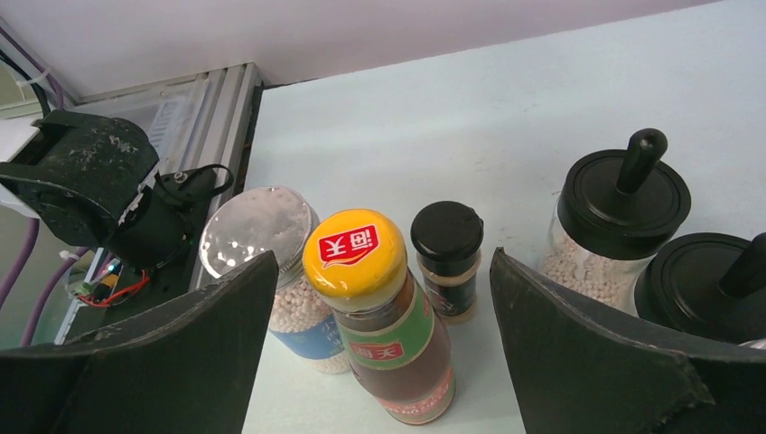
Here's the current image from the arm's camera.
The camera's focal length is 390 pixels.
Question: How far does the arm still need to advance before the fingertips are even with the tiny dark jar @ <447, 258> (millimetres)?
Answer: Around 35 mm

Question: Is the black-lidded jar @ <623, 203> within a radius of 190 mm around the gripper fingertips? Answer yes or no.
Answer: Yes

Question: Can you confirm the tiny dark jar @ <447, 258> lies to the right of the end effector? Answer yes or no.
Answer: Yes

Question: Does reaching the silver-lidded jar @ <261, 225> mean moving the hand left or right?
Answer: Left

